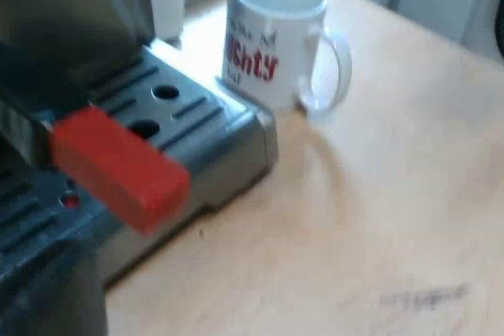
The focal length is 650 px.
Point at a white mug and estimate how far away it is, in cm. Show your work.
Location: (276, 29)
Endpoints: (225, 32), (347, 42)
Span in pixels = √((347 − 225)² + (42 − 32)²) = 122 px
Actual span ≈ 10.0 cm
Depth = focal length × actual span / span in pixels = 650 × 10.0 / 122 = 53.3 cm
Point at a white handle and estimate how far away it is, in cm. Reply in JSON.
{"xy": [314, 104], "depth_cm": 56.3}
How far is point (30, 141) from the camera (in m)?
0.219
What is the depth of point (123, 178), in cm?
20.7
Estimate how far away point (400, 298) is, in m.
0.436
